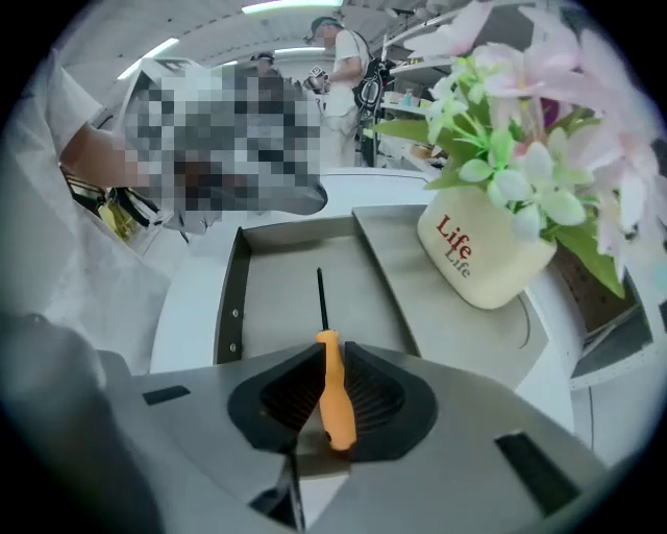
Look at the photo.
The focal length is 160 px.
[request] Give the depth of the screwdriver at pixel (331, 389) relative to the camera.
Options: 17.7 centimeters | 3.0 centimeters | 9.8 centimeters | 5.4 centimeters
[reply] 9.8 centimeters
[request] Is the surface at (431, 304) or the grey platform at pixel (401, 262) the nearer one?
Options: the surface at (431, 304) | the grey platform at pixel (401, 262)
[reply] the surface at (431, 304)
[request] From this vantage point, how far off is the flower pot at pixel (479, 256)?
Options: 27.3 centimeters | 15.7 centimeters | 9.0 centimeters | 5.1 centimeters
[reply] 9.0 centimeters
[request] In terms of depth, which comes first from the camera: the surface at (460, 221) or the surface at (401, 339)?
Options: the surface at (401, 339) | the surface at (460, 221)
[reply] the surface at (460, 221)
